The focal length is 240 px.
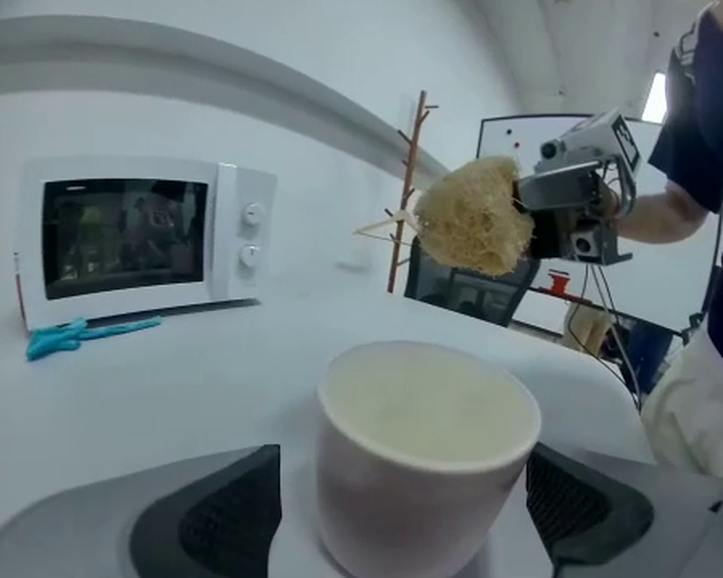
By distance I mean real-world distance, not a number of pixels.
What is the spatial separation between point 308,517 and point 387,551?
5.8 centimetres

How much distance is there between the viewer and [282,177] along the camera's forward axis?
3.074 feet

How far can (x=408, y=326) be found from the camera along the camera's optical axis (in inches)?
18.36

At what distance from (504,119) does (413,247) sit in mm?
883

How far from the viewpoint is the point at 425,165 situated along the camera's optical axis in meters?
1.435

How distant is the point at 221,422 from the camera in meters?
0.169

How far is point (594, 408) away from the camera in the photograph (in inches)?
8.01

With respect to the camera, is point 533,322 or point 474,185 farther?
point 533,322

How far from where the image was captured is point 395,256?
3.957ft

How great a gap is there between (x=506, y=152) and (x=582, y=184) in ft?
3.995

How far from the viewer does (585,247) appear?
0.603ft

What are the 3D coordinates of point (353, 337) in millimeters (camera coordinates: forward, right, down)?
(382, -14, 76)

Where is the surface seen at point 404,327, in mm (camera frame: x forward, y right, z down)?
(452, 82, 73)

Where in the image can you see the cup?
(424, 461)

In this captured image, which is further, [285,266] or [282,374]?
[285,266]

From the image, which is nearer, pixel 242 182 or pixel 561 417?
pixel 561 417

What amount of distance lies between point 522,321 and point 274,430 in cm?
364.4

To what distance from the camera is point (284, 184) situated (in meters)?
0.949
